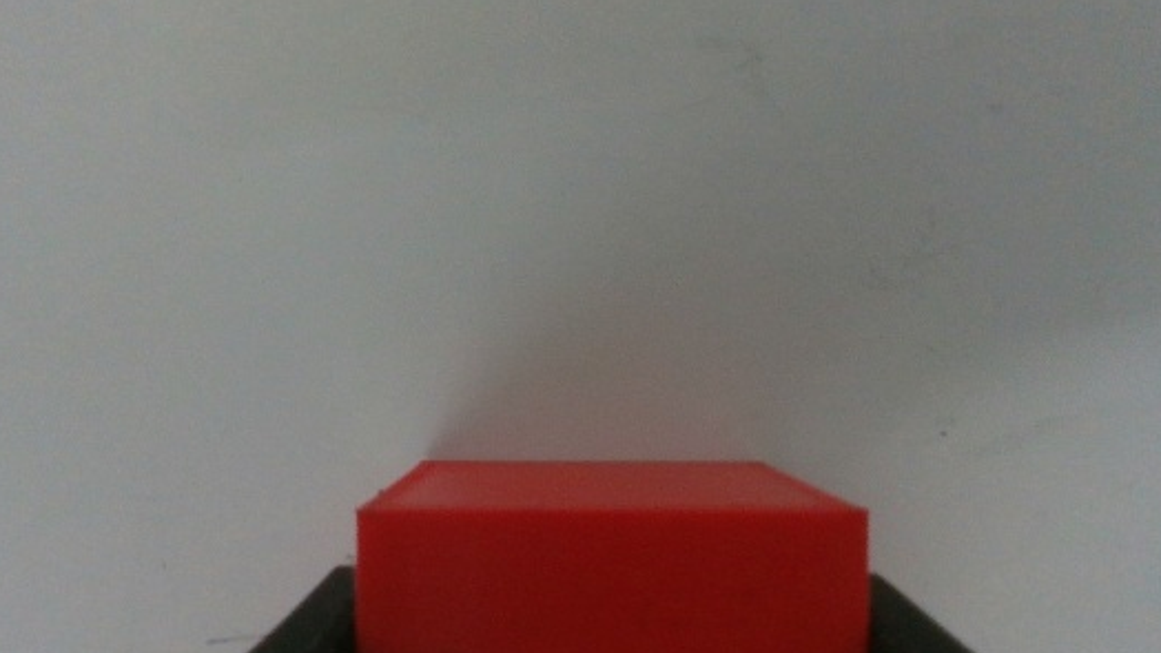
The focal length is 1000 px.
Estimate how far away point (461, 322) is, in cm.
14.3
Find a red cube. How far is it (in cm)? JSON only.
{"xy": [614, 603], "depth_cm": 10.0}
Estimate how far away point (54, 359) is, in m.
0.143
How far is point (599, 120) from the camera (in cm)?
14.4
